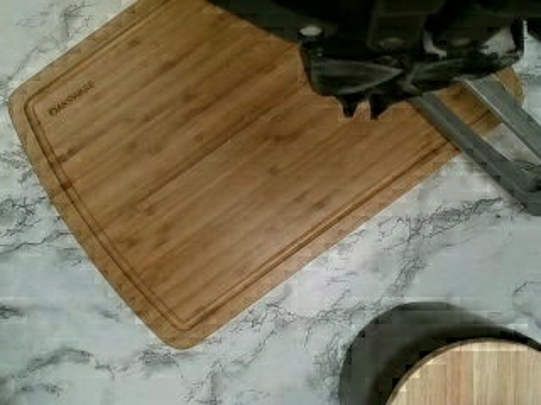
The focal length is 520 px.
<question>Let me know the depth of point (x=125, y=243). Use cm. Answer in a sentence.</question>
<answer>I'd say 48.5cm.</answer>
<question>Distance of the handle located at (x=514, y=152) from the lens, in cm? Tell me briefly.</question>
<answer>Close to 49.2cm.</answer>
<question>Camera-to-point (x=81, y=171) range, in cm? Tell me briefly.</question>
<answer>49.3cm from the camera.</answer>
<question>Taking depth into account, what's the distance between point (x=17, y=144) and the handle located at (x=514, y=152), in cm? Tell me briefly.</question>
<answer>Roughly 47.7cm in a straight line.</answer>
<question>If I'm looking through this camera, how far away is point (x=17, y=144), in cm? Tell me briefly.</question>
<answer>About 51.0cm from the camera.</answer>
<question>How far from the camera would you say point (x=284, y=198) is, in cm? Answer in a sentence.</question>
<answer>The camera is 48.0cm from point (x=284, y=198).</answer>
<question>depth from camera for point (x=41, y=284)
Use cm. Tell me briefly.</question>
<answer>About 50.3cm.</answer>
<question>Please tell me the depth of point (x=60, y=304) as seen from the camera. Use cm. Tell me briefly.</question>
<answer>Approximately 50.1cm.</answer>
